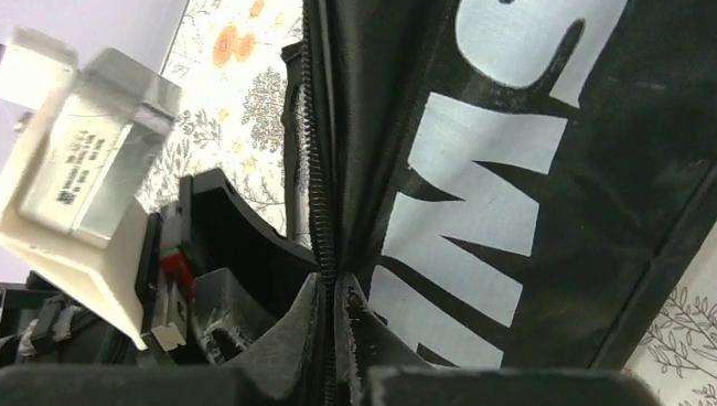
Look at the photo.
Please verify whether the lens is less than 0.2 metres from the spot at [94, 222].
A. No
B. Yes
B. Yes
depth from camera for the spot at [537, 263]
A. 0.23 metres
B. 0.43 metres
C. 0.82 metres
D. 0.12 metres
A. 0.23 metres
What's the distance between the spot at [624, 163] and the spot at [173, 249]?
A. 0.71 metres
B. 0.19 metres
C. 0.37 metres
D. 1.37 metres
B. 0.19 metres
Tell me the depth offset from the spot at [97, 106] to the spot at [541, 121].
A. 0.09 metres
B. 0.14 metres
B. 0.14 metres
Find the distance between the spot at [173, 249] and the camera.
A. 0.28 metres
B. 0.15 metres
B. 0.15 metres
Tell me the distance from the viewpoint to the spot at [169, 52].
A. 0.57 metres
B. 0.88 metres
A. 0.57 metres
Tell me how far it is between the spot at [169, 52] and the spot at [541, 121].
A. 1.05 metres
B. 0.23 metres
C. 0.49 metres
C. 0.49 metres
